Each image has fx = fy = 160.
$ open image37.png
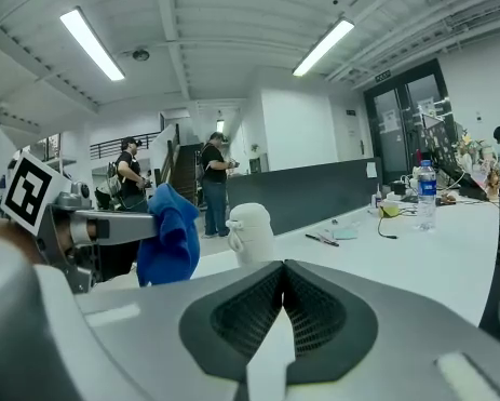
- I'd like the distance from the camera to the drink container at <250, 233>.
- 0.25 m.
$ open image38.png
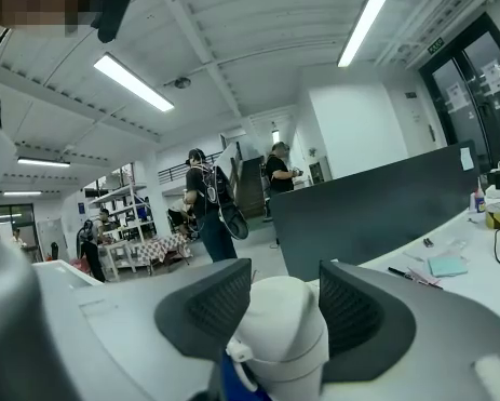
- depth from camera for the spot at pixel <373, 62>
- 1.79 m.
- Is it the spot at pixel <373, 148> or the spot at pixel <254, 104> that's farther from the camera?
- The spot at pixel <254, 104>.
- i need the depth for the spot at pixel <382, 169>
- 0.33 m.
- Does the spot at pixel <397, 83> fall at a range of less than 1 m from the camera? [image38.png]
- No.
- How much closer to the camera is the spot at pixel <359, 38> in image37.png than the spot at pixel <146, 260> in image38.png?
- 1.54 m.
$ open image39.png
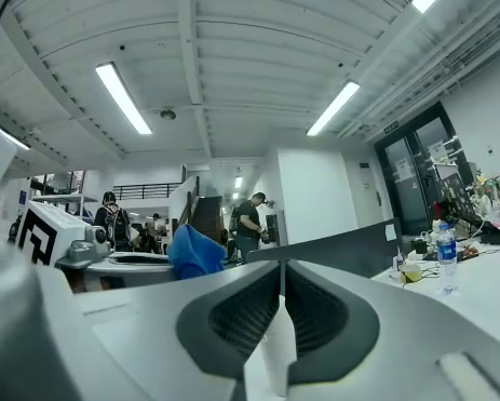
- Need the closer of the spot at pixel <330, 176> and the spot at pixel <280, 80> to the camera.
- The spot at pixel <280, 80>.
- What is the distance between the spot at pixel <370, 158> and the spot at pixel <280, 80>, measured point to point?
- 2.85 m.
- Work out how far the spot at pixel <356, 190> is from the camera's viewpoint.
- 2.86 m.
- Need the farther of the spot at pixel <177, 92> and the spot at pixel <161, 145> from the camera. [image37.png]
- The spot at pixel <161, 145>.
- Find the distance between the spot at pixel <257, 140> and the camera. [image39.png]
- 3.34 m.
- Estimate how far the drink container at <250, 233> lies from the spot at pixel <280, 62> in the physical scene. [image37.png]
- 3.17 m.
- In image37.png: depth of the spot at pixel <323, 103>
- 2.61 m.
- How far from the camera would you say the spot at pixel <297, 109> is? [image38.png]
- 3.02 m.
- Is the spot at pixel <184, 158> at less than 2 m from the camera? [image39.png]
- No.
